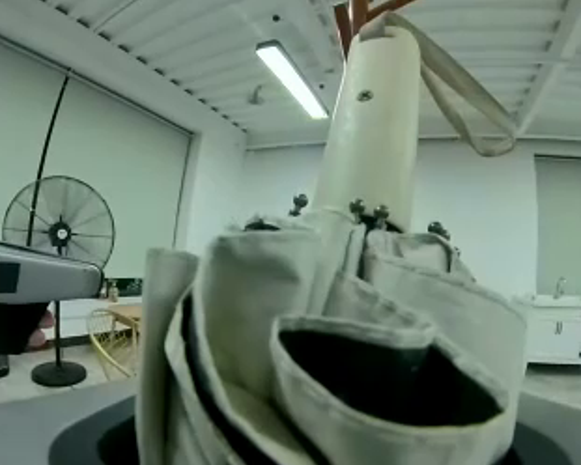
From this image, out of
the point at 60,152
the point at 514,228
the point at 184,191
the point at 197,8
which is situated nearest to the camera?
the point at 197,8

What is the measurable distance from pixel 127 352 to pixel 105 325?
0.349 m

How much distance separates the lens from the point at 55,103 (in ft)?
6.702

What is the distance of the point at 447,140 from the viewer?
10.181 ft

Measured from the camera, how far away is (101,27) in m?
1.953

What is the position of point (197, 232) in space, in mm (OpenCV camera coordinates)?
(-1192, -2, 3525)

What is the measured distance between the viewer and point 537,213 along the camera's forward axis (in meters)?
2.544

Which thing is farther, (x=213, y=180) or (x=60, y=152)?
(x=213, y=180)

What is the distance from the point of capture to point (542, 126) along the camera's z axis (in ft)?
8.072

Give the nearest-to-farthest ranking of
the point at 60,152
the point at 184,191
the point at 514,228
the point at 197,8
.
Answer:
the point at 197,8 < the point at 60,152 < the point at 514,228 < the point at 184,191

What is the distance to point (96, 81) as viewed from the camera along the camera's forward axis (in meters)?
2.308

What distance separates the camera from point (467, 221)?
2.900 metres

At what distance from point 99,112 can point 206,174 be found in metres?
1.474

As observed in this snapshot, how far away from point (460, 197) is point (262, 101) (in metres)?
2.443

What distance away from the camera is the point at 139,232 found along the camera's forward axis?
118.71 inches

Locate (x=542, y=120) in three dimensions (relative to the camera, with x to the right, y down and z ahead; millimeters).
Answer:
(2894, -1317, 2447)

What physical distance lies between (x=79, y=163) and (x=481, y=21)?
361.0 centimetres

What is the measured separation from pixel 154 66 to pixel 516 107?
3911 millimetres

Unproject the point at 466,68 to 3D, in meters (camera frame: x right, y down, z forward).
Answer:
(1.563, -1.495, 2.072)

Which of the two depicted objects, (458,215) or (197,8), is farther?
(458,215)

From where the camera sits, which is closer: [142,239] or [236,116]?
[142,239]

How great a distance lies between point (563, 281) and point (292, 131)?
12.754ft

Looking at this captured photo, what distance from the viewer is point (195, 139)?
351.2cm
